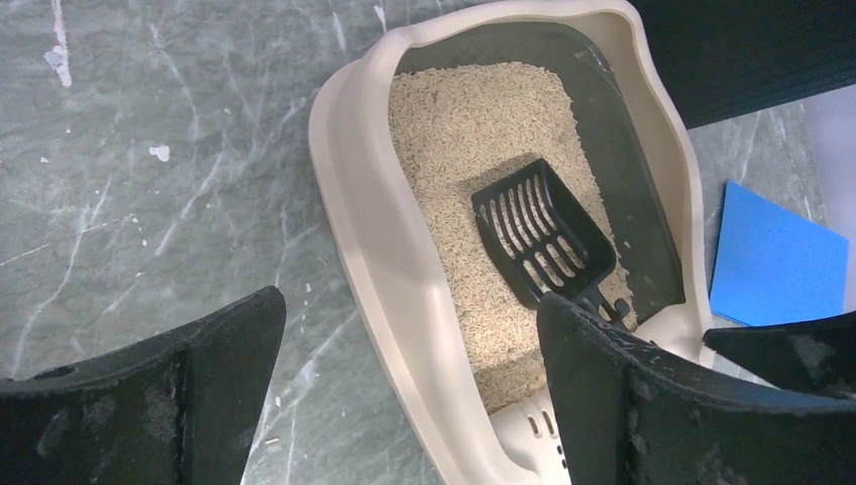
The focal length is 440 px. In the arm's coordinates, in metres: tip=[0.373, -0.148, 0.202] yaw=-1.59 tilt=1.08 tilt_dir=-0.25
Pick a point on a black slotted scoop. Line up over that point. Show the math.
Black slotted scoop: pixel (548, 248)
Spot straight below the gripper: (318, 301)
Error right in the picture ≈ 0.194 m
Error up in the picture ≈ 0.050 m
Picture right, in the arm's axes = (cos(yaw), sin(yaw)) = (cos(-1.59), sin(-1.59)) = (-0.019, -1.000)
Picture up, in the arm's axes = (-sin(yaw), cos(yaw)) = (1.000, -0.019)
Move = error right · picture right + error up · picture up = 0.194 · (-0.019, -1.000) + 0.050 · (1.000, -0.019) = (0.046, -0.195) m
Target = tip + move = (0.373, -0.148) + (0.046, -0.195) = (0.419, -0.343) m
Distance to move = √(0.046² + (-0.195)²) = 0.200 m
Lined up to begin with (within 0.02 m)? 0.200 ≥ 0.02, so no
